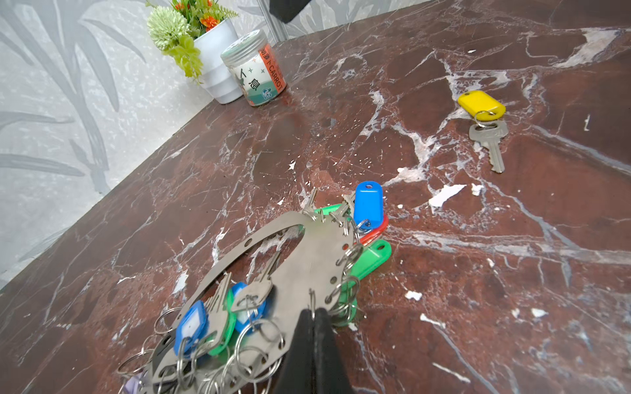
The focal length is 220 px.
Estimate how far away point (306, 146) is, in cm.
27.2
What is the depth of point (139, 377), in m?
0.165
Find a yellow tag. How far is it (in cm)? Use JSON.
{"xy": [476, 101], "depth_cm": 20.3}
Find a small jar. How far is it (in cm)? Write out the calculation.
Pixel: (248, 58)
Endpoints: (236, 80), (275, 57)
Apparent span = sqrt((275 - 236)**2 + (80 - 57)**2) = 45 px
Actual span ~ 7.5 cm
Distance from the camera = focal length * actual span / apparent span = 220 * 7.5 / 45 = 36.7 cm
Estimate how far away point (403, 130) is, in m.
0.222
